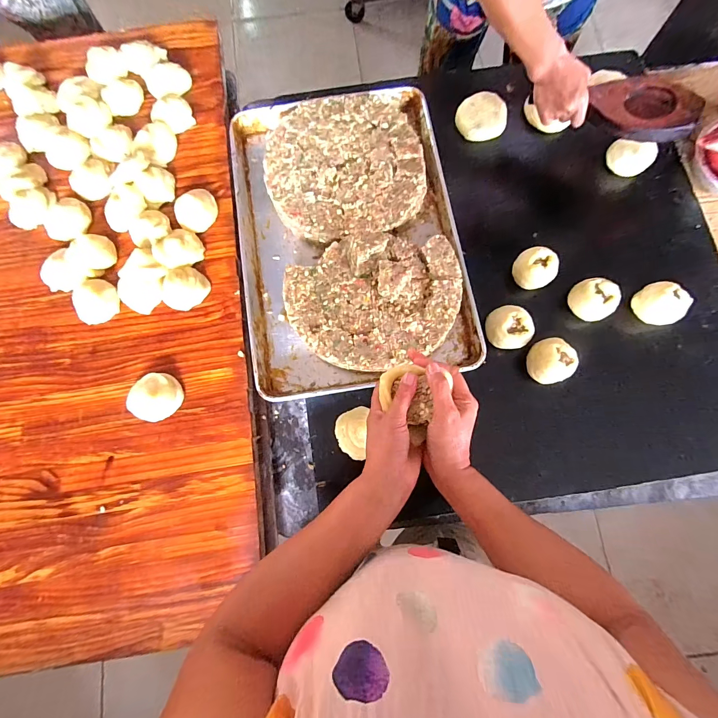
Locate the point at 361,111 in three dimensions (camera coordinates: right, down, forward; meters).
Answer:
(0.006, -0.496, 0.680)

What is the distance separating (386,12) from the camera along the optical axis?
165.7cm

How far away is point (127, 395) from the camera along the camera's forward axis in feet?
1.923

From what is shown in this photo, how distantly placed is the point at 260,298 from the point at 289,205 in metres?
0.182

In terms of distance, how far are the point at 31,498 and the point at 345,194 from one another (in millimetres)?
750

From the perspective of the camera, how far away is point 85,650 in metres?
0.519

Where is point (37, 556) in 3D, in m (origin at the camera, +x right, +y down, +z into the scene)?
(-0.517, 0.318, 0.545)

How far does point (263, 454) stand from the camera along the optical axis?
59.7 centimetres

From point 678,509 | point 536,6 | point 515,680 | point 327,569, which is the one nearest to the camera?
point 515,680

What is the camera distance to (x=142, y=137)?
0.676 meters

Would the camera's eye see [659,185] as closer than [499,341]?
No

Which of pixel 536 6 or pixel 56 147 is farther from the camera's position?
pixel 56 147

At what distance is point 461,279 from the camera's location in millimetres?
602

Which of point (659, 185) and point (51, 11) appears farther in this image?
point (51, 11)

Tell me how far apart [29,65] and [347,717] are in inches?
47.47

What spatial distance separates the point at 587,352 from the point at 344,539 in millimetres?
594

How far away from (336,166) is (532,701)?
2.433ft

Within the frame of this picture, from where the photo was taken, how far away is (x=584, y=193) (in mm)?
743

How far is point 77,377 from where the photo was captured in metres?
0.595

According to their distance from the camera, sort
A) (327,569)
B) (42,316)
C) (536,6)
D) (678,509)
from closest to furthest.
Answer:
(327,569)
(536,6)
(42,316)
(678,509)

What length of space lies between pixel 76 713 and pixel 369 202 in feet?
6.096

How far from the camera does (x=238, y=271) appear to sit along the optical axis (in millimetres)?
635

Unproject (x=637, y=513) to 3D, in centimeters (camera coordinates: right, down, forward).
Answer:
(104.7, 58.2, 127.2)
